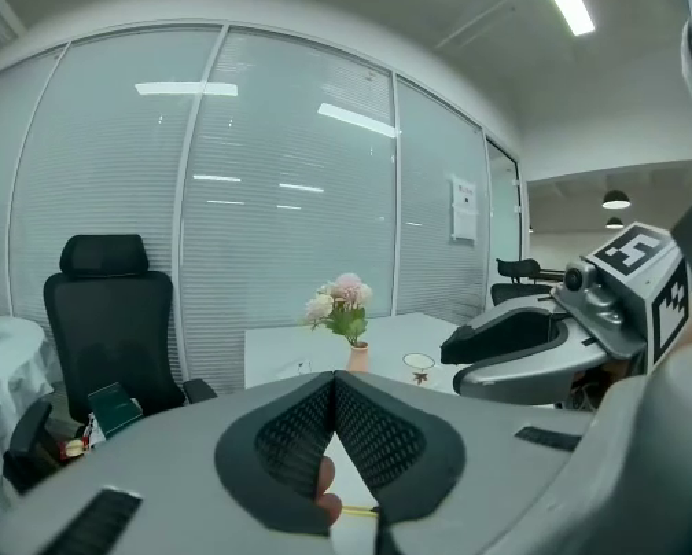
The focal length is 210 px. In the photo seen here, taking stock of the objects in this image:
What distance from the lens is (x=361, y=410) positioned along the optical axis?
0.079 meters

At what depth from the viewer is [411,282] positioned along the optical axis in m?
1.275

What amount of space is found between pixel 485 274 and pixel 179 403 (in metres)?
2.296

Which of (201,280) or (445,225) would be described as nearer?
(201,280)

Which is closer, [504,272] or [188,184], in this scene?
[188,184]

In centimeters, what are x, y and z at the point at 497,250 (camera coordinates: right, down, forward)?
(154.2, -25.5, 184.9)

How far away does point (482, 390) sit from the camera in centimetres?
10.8

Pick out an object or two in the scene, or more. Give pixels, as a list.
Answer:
- knife (364, 511)

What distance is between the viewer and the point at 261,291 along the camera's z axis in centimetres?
88.6

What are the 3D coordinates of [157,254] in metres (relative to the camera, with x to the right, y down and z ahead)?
(-0.787, -0.086, 0.674)

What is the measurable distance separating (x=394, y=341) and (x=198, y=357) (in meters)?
0.873

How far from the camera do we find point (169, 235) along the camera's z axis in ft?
2.259

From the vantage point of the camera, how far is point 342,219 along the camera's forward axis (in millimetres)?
1020

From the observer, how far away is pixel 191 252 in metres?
0.736

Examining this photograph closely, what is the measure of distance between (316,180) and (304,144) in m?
0.193

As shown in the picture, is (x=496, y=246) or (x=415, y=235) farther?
(x=496, y=246)

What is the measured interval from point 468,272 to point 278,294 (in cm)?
147.4

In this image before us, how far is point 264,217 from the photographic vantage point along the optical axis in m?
0.854
